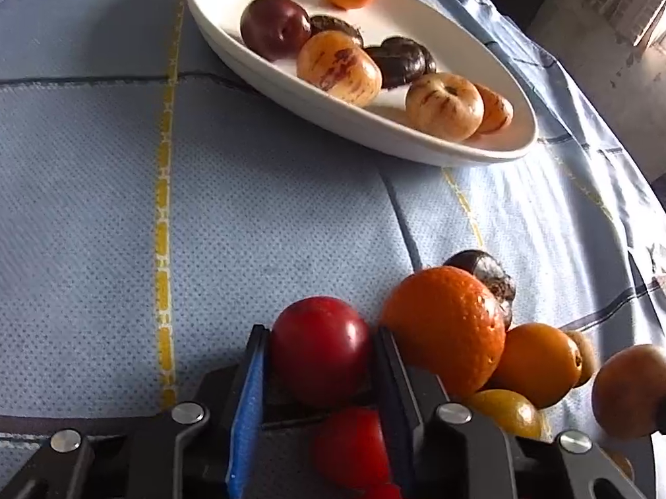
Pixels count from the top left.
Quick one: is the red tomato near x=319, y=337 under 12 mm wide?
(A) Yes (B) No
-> B
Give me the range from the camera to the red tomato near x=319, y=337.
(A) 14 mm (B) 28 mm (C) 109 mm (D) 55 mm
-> C
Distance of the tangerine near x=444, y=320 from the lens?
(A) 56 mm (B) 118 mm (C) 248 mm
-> B
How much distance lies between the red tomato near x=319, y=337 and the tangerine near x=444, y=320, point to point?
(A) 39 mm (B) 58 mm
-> A
